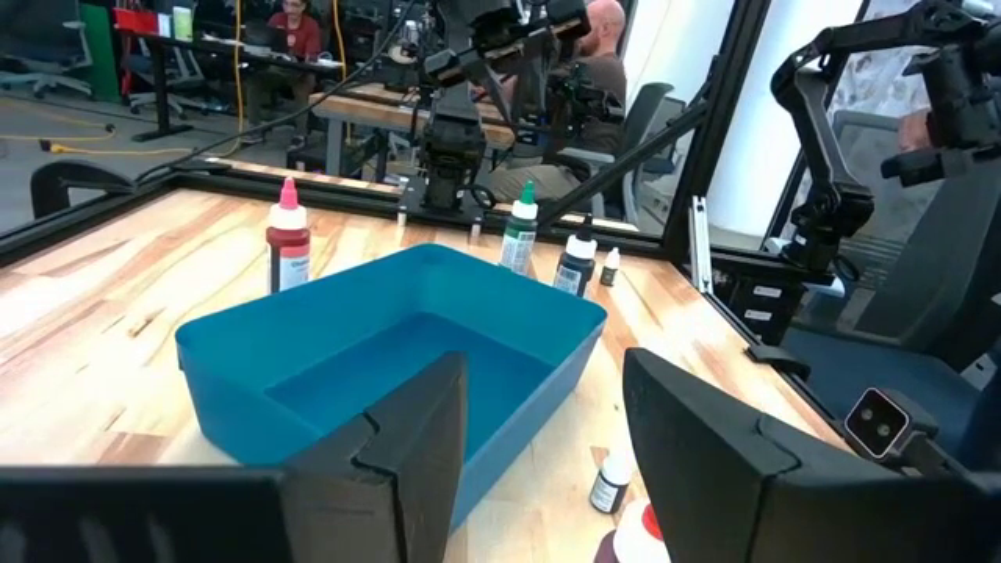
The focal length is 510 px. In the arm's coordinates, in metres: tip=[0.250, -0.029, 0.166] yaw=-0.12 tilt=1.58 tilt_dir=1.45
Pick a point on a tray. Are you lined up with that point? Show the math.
Tray: pixel (391, 360)
Going straight down, the gripper lands: below the image
Gap right in the image ≈ -0.075 m
Gap up in the image ≈ 0.272 m
Image right, in the arm's axes = (cos(yaw), sin(yaw)) = (cos(-0.12), sin(-0.12)) = (0.993, -0.120)
Image up, in the arm's axes = (-sin(yaw), cos(yaw)) = (0.120, 0.993)
Move = gap right × image right + gap up × image up = -0.075 × (0.993, -0.120) + 0.272 × (0.120, 0.993) = (-0.042, 0.279) m
New position = tip + move = (0.250, -0.029) + (-0.042, 0.279) = (0.208, 0.250) m
Length of the move = √((-0.042)² + 0.279²) = 0.282 m
Lined up (within 0.02 m)? 0.282 ≥ 0.02, so no
